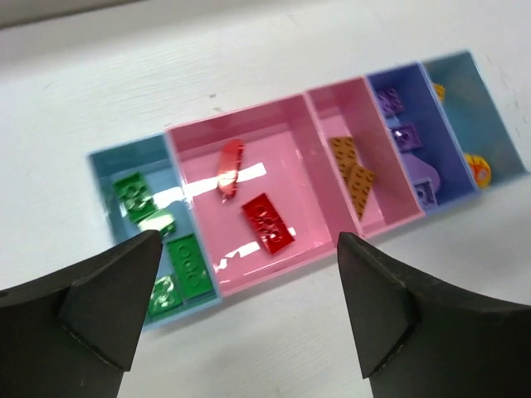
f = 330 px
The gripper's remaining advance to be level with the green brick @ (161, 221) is 0.111 m.
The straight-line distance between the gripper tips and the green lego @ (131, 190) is 0.232 m.
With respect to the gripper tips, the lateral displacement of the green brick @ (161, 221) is 0.095 m to the left.
